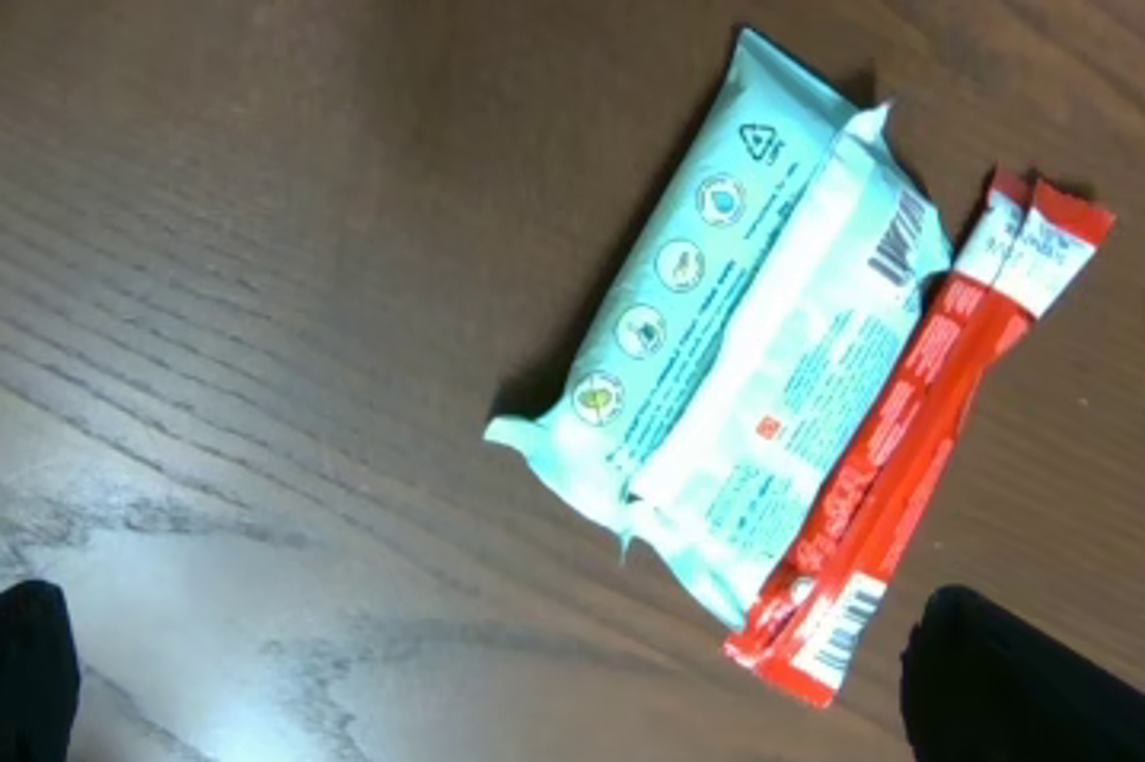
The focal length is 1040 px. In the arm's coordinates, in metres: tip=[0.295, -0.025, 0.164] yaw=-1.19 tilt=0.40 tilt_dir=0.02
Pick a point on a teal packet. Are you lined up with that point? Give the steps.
Teal packet: pixel (763, 304)
Spot straight below the gripper: (379, 350)
Offset right in the picture ≈ 0.092 m
Offset up in the picture ≈ 0.015 m
Picture right, in the arm's axes = (cos(yaw), sin(yaw)) = (cos(-1.19), sin(-1.19)) = (0.372, -0.928)
Picture up, in the arm's axes = (-sin(yaw), cos(yaw)) = (0.928, 0.372)
Move = offset right · picture right + offset up · picture up = 0.092 · (0.372, -0.928) + 0.015 · (0.928, 0.372) = (0.048, -0.080) m
Goal = tip + move = (0.295, -0.025) + (0.048, -0.080) = (0.343, -0.105) m
Length of the move = √(0.048² + (-0.080)²) = 0.093 m
Lined up (within 0.02 m)? 0.093 ≥ 0.02, so no
